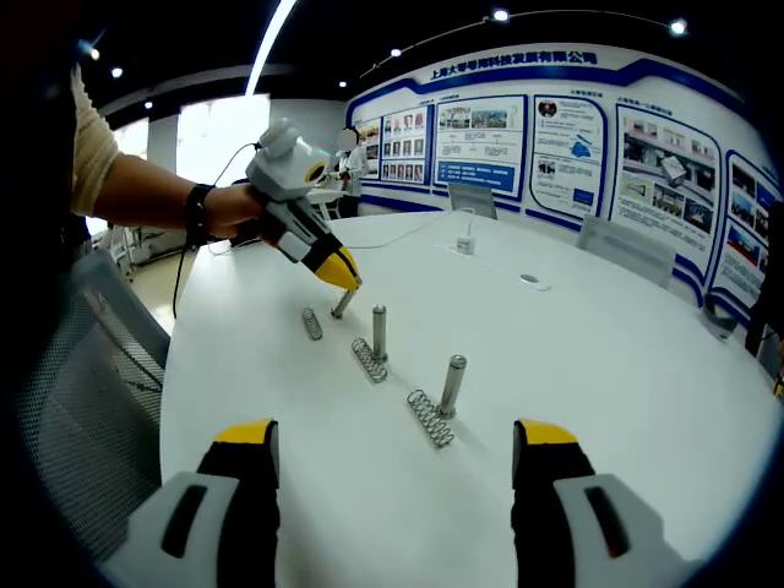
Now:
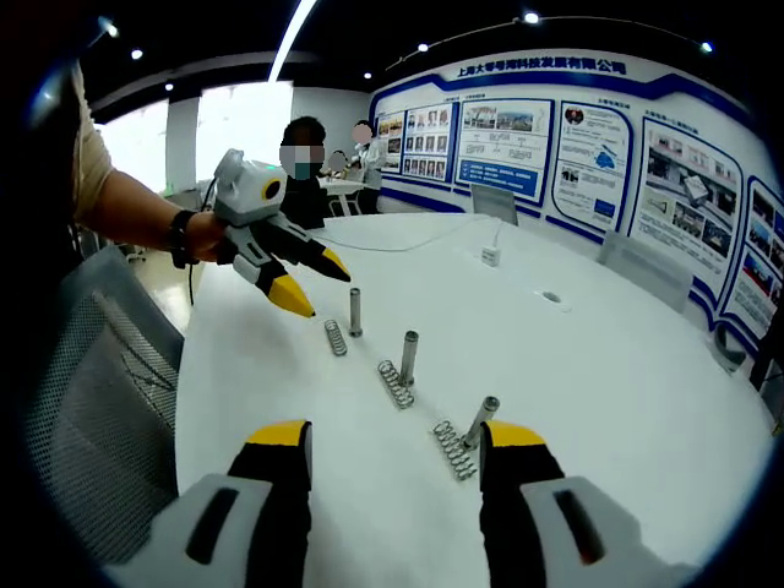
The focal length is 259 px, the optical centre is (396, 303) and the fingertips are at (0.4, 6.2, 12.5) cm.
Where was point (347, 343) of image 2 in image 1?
[322, 328]
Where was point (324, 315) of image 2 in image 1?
[302, 304]
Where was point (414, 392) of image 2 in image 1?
[388, 366]
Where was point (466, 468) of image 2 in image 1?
[442, 435]
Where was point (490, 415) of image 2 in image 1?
[460, 376]
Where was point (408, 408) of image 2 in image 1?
[382, 382]
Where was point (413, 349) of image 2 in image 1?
[383, 323]
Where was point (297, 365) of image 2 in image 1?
[276, 352]
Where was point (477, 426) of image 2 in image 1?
[448, 392]
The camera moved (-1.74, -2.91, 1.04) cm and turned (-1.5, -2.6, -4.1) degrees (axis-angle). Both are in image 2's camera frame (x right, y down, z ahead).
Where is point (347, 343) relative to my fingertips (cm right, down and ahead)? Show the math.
Same point in image 1: (322, 328)
Lens distortion: small
With the camera's turn undone = (322, 328) rotated by (1.5, 2.6, 4.1) degrees = (333, 316)
Parallax in y = 316 − 343 = -27 px
Pixels from centre = 316 − 303 = 13 px
Depth = (focal length × move down − pixels from centre × move ahead) / parallax = (259 × (-2.91) − 13 × 1.04) / (-27) = (-753.69 − 13.52) / (-27) = -767.21 / (-27) = 28.4 cm
Right of the camera ≈ -5.6 cm
Down from the camera ≈ 4.6 cm
Offset = (right, down, depth) − fingertips = (-5.6, 4.6, 28.4) − (0.4, 6.2, 12.5) = (-6.0, -1.6, 15.9) cm
Between the fingers? no
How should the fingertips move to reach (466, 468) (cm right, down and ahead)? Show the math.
Same point in image 1: (442, 435)
Lens distortion: too large to triangulate
Estimated depth ≈ 15.8 cm
Right of the camera ≈ 5.1 cm
Down from the camera ≈ 12.2 cm
Offset = (right, down, depth) − fingertips = (5.1, 12.2, 15.8) − (0.4, 6.2, 12.5) = (4.7, 6.0, 3.3) cm
Between the fingers? no
